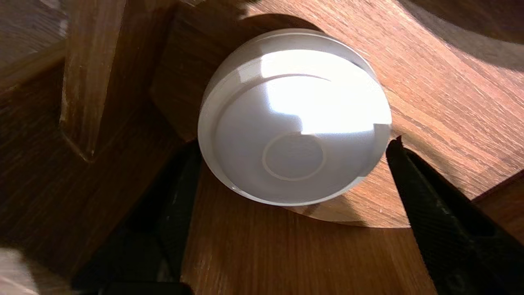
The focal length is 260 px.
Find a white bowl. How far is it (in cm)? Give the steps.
Pixel: (295, 118)
Edges: (206, 161), (375, 77)
Span in the image = sqrt((375 - 206)**2 + (161 - 77)**2) = 189 px
True span ~ 6.9 cm
Depth = focal length * true span / span in the image = 260 * 6.9 / 189 = 9.5 cm
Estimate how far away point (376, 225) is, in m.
0.23
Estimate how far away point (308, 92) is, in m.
0.09
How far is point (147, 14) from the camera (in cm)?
9.2
